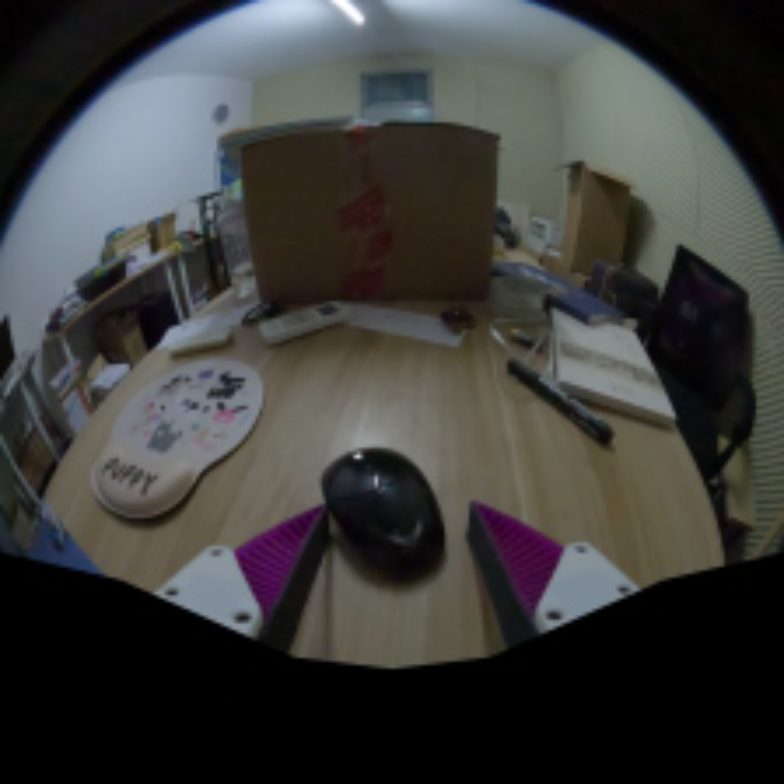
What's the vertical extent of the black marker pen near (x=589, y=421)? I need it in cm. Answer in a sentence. It stands 1.6 cm high.
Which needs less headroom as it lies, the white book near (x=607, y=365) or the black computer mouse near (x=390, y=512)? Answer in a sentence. The white book is less tall.
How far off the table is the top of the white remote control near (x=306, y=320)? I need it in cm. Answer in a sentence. It reaches 2.0 cm.
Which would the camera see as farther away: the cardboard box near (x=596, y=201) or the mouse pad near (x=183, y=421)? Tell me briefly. Probably the cardboard box.
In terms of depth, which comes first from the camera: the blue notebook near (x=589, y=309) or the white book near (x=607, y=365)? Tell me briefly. The white book, it seems.
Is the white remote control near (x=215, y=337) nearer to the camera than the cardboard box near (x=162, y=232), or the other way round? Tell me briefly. The white remote control.
